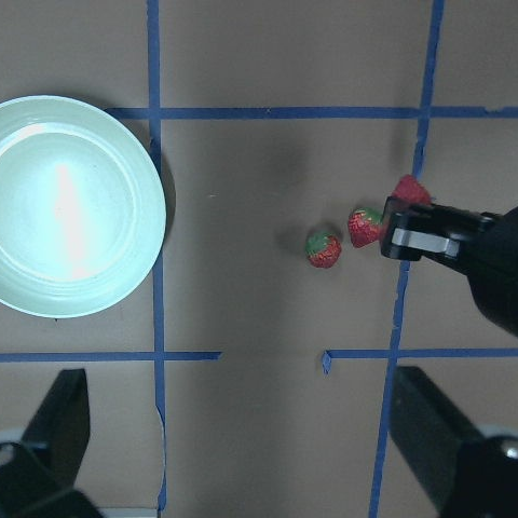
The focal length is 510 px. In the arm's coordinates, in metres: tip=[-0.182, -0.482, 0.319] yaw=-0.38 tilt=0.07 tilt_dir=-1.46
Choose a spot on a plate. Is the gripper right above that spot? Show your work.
Plate: pixel (53, 216)
Going straight down, the gripper lands at: (210, 207)
Gap right in the picture ≈ -0.144 m
Gap up in the picture ≈ -0.005 m
Picture right, in the arm's axes = (cos(yaw), sin(yaw)) = (cos(-0.38), sin(-0.38)) = (0.929, -0.371)
Picture up, in the arm's axes = (-sin(yaw), cos(yaw)) = (0.371, 0.929)
Move = gap right · picture right + gap up · picture up = -0.144 · (0.929, -0.371) + (-0.005) · (0.371, 0.929) = (-0.136, 0.049) m
New position = tip + move = (-0.182, -0.482) + (-0.136, 0.049) = (-0.318, -0.433) m
Length of the move = √((-0.136)² + 0.049²) = 0.145 m
Lined up (within 0.02 m)? 0.145 ≥ 0.02, so no
